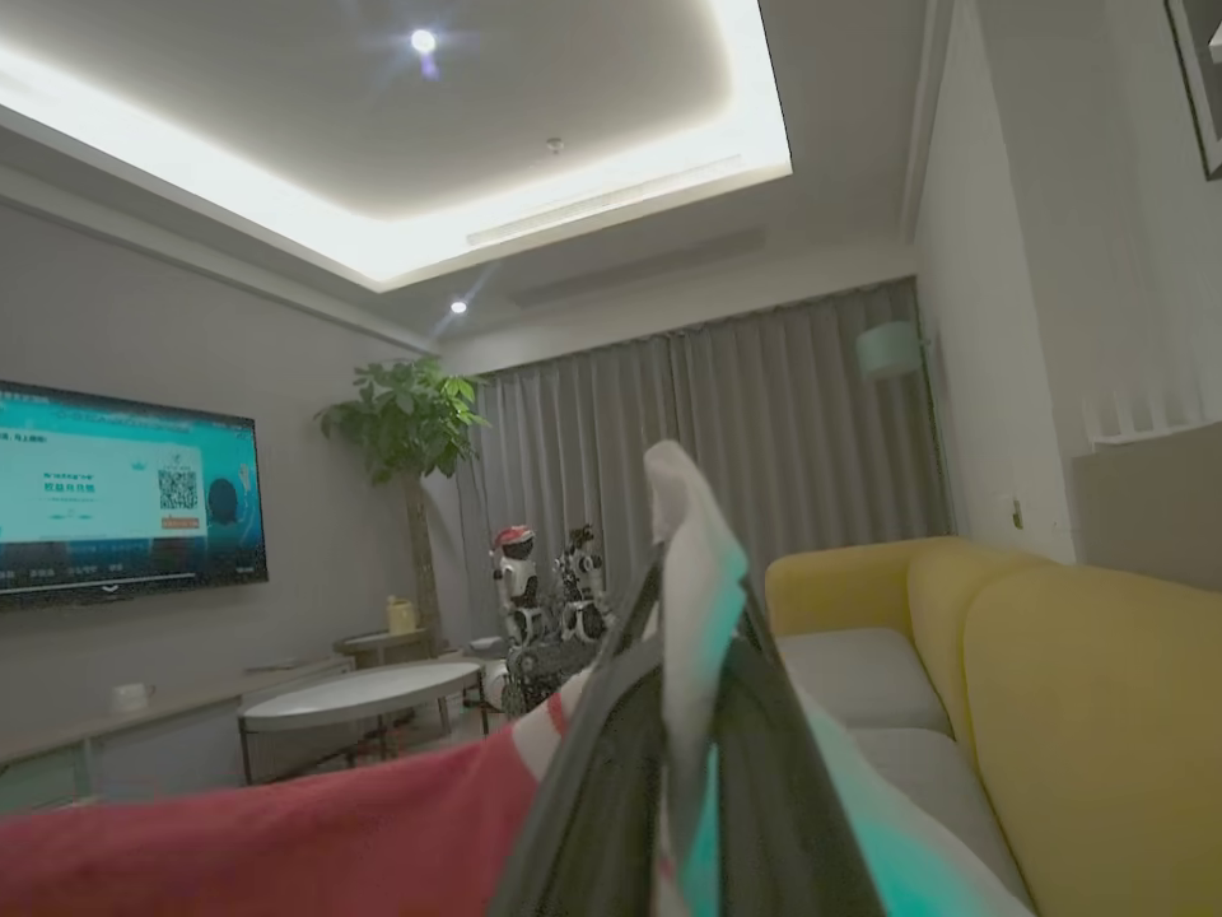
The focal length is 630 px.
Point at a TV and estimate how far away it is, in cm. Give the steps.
Position in the image: (57, 498)
Edge pixels: (68, 392), (68, 603)
Size in the image = 603 - 392 = 211 px
True size ≈ 70.1 cm
Depth = focal length * true size / size in the image = 630 * 70.1 / 211 = 209.3 cm
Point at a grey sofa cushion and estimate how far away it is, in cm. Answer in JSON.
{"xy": [856, 666], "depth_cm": 191.9}
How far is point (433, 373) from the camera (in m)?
3.40
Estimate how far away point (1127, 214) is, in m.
1.46
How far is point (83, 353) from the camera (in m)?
2.19
